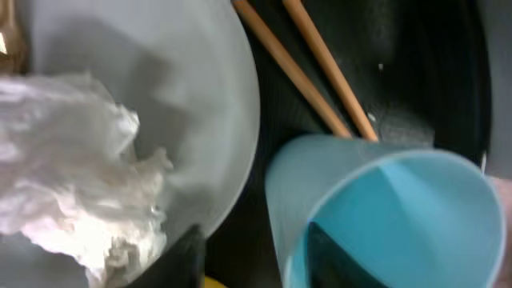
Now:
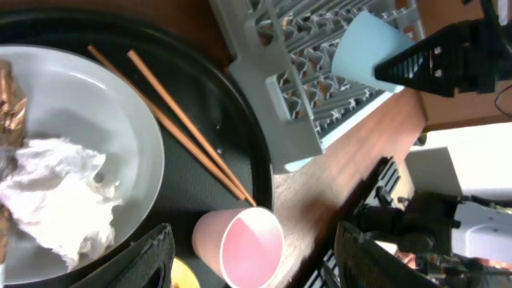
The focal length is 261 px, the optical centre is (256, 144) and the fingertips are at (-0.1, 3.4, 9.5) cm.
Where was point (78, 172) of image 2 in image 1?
[89, 143]
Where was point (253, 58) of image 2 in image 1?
out of view
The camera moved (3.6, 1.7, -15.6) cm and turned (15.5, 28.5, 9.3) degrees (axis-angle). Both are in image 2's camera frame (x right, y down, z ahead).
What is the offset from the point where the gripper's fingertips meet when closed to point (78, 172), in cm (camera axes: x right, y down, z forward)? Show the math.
In image 1: (89, 143)
Lens distortion: small
Corrected for the turn = (89, 143) rotated by (-15.5, -28.5, -9.3) degrees = (-237, 314)
Shift in x = -237 - 78 = -315 px
Pixels from centre = -237 - 256 = -493 px
Depth = (focal length * move right - pixels from centre * move ahead) / shift = (261 * 3.6 - (-493) * (-15.6)) / (-315) = (939.6 - 7690.8) / (-315) = -6751.2 / (-315) = 21.4 cm
Right of the camera ≈ -14.8 cm
Down from the camera ≈ 2.3 cm
From the fingertips = (right, down, depth) - fingertips = (-14.8, 2.3, 21.4) - (-0.1, 3.4, 9.5) = (-14.7, -1.1, 11.9) cm
Between the fingers? no
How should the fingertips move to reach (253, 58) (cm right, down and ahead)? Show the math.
In image 1: out of view, so can't triangulate
Depth ≈ 32.4 cm
Right of the camera = (x - centre x) * depth / focal length = (253 - 256) * 32.4 / 261 = -0.4 cm
Down from the camera = (y - centre y) * depth / focal length = (58 - 144) * 32.4 / 261 = -10.7 cm
From the fingertips = (right, down, depth) - fingertips = (-0.4, -10.7, 32.4) - (-0.1, 3.4, 9.5) = (-0.3, -14.1, 22.9) cm
Between the fingers? no
